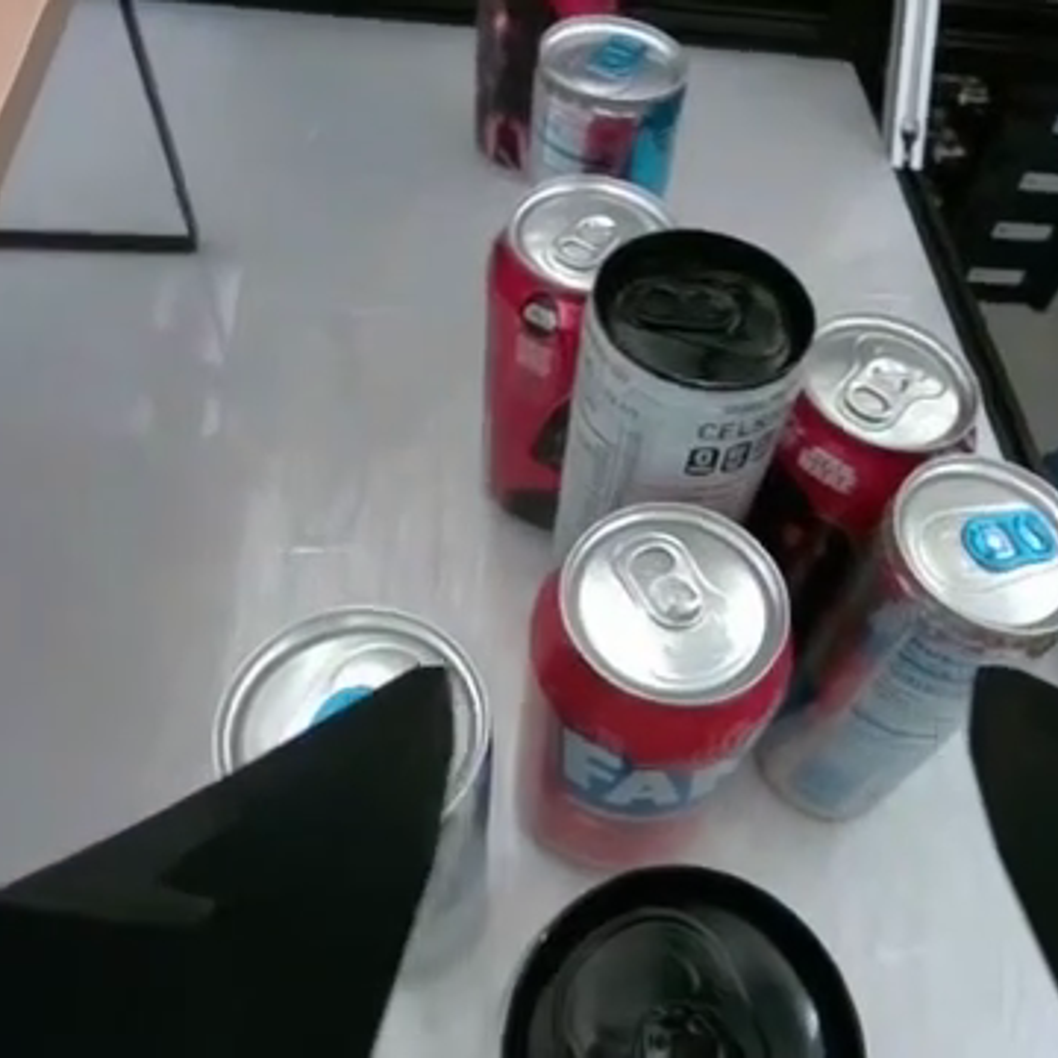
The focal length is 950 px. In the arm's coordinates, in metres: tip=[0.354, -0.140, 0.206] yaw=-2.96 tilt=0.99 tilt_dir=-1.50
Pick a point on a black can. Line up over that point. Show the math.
Black can: pixel (677, 968)
Where the gripper would land: (627, 856)
Error right in the picture ≈ 0.008 m
Error up in the picture ≈ -0.016 m
Picture right, in the arm's axes = (cos(yaw), sin(yaw)) = (cos(-2.96), sin(-2.96)) = (-0.984, -0.181)
Picture up, in the arm's axes = (-sin(yaw), cos(yaw)) = (0.181, -0.984)
Move = error right × picture right + error up × picture up = 0.008 × (-0.984, -0.181) + (-0.016) × (0.181, -0.984) = (-0.011, 0.014) m
Target = tip + move = (0.354, -0.140) + (-0.011, 0.014) = (0.343, -0.126) m
Distance to move = √((-0.011)² + 0.014²) = 0.018 m
Already lined up (within 0.02 m)? 0.018 < 0.02, so yes
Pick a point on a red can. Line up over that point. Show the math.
Red can: pixel (656, 618)
Where the gripper would land: (627, 856)
Error right in the picture ≈ 0.012 m
Error up in the picture ≈ 0.065 m
Picture right, in the arm's axes = (cos(yaw), sin(yaw)) = (cos(-2.96), sin(-2.96)) = (-0.984, -0.181)
Picture up, in the arm's axes = (-sin(yaw), cos(yaw)) = (0.181, -0.984)
Move = error right × picture right + error up × picture up = 0.012 × (-0.984, -0.181) + 0.065 × (0.181, -0.984) = (0.000, -0.066) m
Target = tip + move = (0.354, -0.140) + (0.000, -0.066) = (0.354, -0.206) m
Distance to move = √(0.000² + (-0.066)²) = 0.066 m
Already lined up (within 0.02 m)? 0.066 ≥ 0.02, so no
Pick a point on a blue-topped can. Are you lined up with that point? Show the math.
Blue-topped can: pixel (612, 63)
Where the gripper would land: (627, 856)
Error right in the picture ≈ -0.001 m
Error up in the picture ≈ 0.278 m
Picture right, in the arm's axes = (cos(yaw), sin(yaw)) = (cos(-2.96), sin(-2.96)) = (-0.984, -0.181)
Picture up, in the arm's axes = (-sin(yaw), cos(yaw)) = (0.181, -0.984)
Move = error right × picture right + error up × picture up = -0.001 × (-0.984, -0.181) + 0.278 × (0.181, -0.984) = (0.051, -0.273) m
Target = tip + move = (0.354, -0.140) + (0.051, -0.273) = (0.405, -0.413) m
Distance to move = √(0.051² + (-0.273)²) = 0.278 m
Lined up (within 0.02 m)? 0.278 ≥ 0.02, so no
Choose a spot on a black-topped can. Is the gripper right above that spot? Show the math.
Black-topped can: pixel (697, 318)
Where the gripper would land: (627, 856)
Error right in the picture ≈ 0.018 m
Error up in the picture ≈ 0.130 m
Picture right, in the arm's axes = (cos(yaw), sin(yaw)) = (cos(-2.96), sin(-2.96)) = (-0.984, -0.181)
Picture up, in the arm's axes = (-sin(yaw), cos(yaw)) = (0.181, -0.984)
Move = error right × picture right + error up × picture up = 0.018 × (-0.984, -0.181) + 0.130 × (0.181, -0.984) = (0.006, -0.131) m
Target = tip + move = (0.354, -0.140) + (0.006, -0.131) = (0.360, -0.271) m
Distance to move = √(0.006² + (-0.131)²) = 0.131 m
Lined up (within 0.02 m)? 0.131 ≥ 0.02, so no
